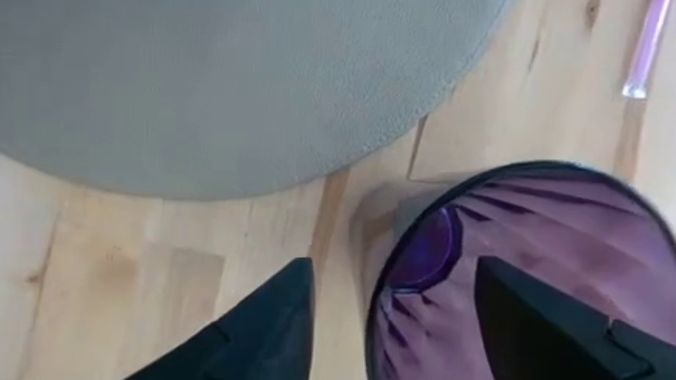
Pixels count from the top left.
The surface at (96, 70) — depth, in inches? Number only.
10.2

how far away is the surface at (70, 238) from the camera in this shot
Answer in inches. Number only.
10.4

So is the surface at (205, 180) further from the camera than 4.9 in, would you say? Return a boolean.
true

